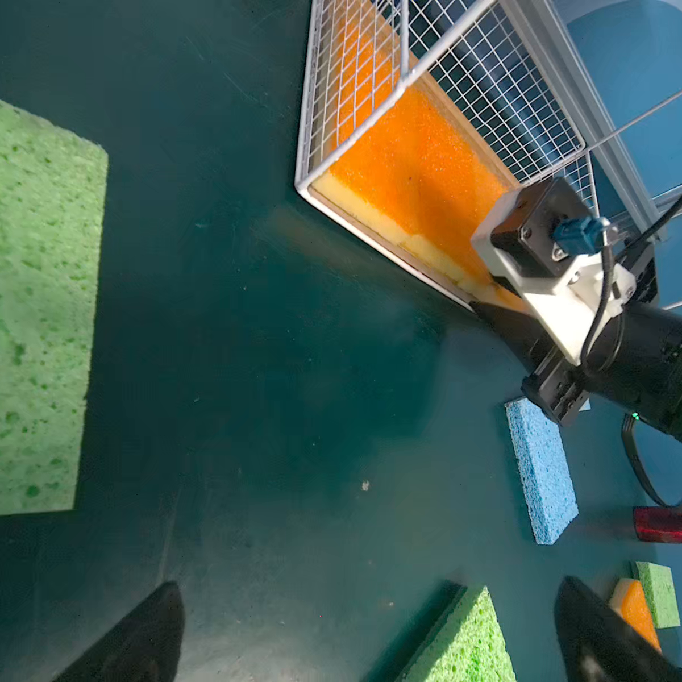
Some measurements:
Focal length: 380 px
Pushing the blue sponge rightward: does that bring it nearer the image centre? No
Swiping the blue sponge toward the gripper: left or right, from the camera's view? Left
